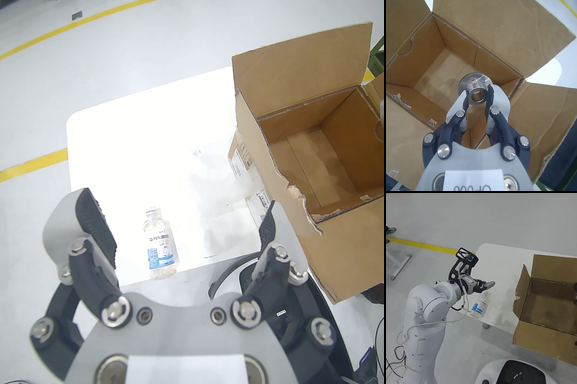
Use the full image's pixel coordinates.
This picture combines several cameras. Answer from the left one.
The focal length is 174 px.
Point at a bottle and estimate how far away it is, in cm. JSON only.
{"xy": [160, 246], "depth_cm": 42.1}
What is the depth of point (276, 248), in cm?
8.5
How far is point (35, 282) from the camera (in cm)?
48.4
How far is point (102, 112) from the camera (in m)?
0.52
